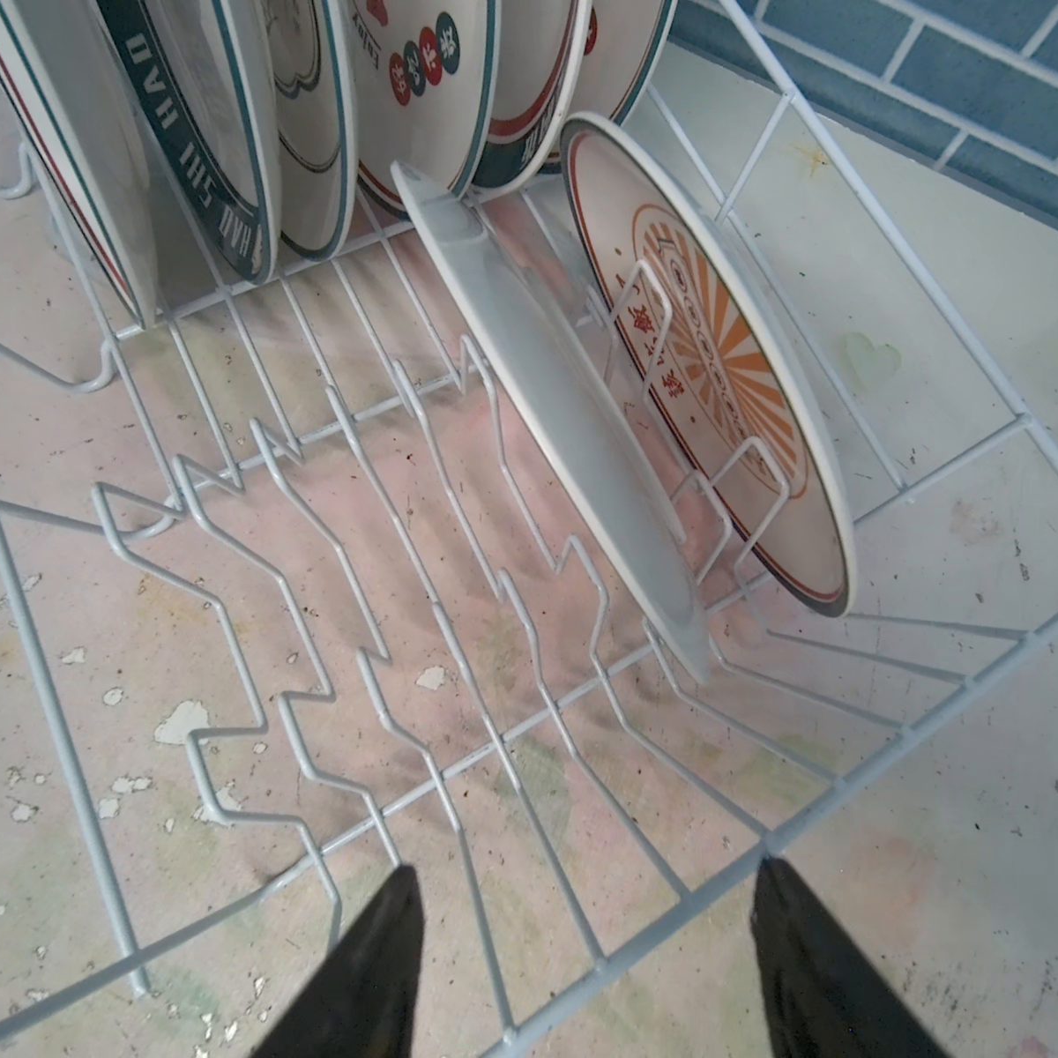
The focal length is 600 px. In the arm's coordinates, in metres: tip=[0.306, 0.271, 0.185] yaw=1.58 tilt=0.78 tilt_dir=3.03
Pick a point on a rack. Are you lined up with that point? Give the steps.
Rack: at (547, 582)
Going straight down, the gripper lands at: (531, 808)
Gap right in the image ≈ 0.006 m
Gap up in the image ≈ 0.093 m
Image right, in the arm's axes = (cos(yaw), sin(yaw)) = (cos(1.58), sin(1.58)) = (-0.009, 1.000)
Image up, in the arm's axes = (-sin(yaw), cos(yaw)) = (-1.000, -0.009)
Move = gap right * image right + gap up * image up = 0.006 * (-0.009, 1.000) + 0.093 * (-1.000, -0.009) = (-0.093, 0.005) m
Goal = tip + move = (0.306, 0.271) + (-0.093, 0.005) = (0.213, 0.276) m
Distance to move = sqrt((-0.093)^2 + 0.005^2) = 0.093 m
Lined up (within 0.02 m)? 0.093 >= 0.02, so no
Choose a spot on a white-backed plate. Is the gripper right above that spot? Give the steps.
White-backed plate: at (189, 90)
Going straight down, the gripper lands at: (531, 808)
Gap right in the image ≈ -0.165 m
Gap up in the image ≈ 0.296 m
Image right, in the arm's axes = (cos(yaw), sin(yaw)) = (cos(1.58), sin(1.58)) = (-0.009, 1.000)
Image up, in the arm's axes = (-sin(yaw), cos(yaw)) = (-1.000, -0.009)
Move = gap right * image right + gap up * image up = -0.165 * (-0.009, 1.000) + 0.296 * (-1.000, -0.009) = (-0.295, -0.168) m
Goal = tip + move = (0.306, 0.271) + (-0.295, -0.168) = (0.011, 0.103) m
Distance to move = sqrt((-0.295)^2 + (-0.168)^2) = 0.339 m
Lined up (within 0.02 m)? 0.339 >= 0.02, so no
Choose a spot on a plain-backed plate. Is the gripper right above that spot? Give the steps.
Plain-backed plate: at (41, 38)
Going straight down, the gripper lands at: (531, 808)
Gap right in the image ≈ -0.134 m
Gap up in the image ≈ 0.184 m
Image right, in the arm's axes = (cos(yaw), sin(yaw)) = (cos(1.58), sin(1.58)) = (-0.009, 1.000)
Image up, in the arm's axes = (-sin(yaw), cos(yaw)) = (-1.000, -0.009)
Move = gap right * image right + gap up * image up = -0.134 * (-0.009, 1.000) + 0.184 * (-1.000, -0.009) = (-0.183, -0.136) m
Goal = tip + move = (0.306, 0.271) + (-0.183, -0.136) = (0.123, 0.135) m
Distance to move = sqrt((-0.183)^2 + (-0.136)^2) = 0.228 m
Lined up (within 0.02 m)? 0.228 >= 0.02, so no
